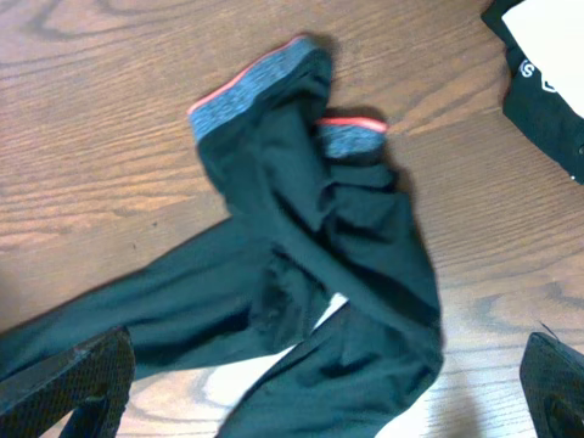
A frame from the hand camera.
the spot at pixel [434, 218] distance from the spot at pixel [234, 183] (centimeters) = 21.5
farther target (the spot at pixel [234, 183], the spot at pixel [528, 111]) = spot at pixel [234, 183]
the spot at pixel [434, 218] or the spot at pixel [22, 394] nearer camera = spot at pixel [22, 394]
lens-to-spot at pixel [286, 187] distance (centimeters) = 41.1
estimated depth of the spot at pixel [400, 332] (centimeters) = 40.0
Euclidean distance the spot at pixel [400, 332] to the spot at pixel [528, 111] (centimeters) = 24.7
